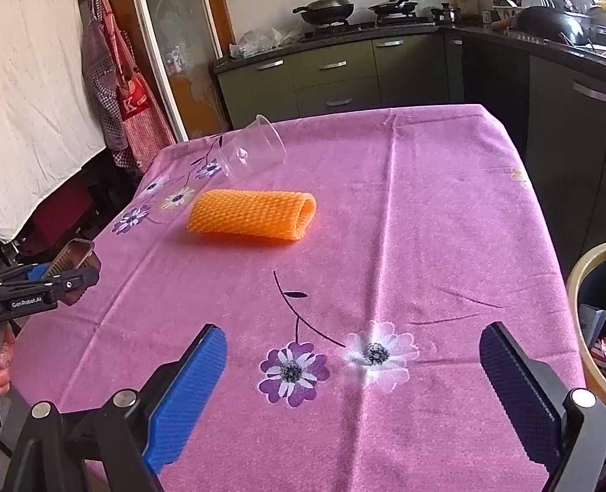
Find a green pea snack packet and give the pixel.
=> The camera can't see the green pea snack packet from here.
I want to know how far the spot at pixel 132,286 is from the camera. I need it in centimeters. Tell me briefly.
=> Its depth is about 33.2 cm.
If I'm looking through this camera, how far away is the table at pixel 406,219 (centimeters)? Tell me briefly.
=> Approximately 30.0 cm.
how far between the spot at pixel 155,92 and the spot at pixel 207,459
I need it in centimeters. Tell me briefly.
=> Approximately 141.2 cm.
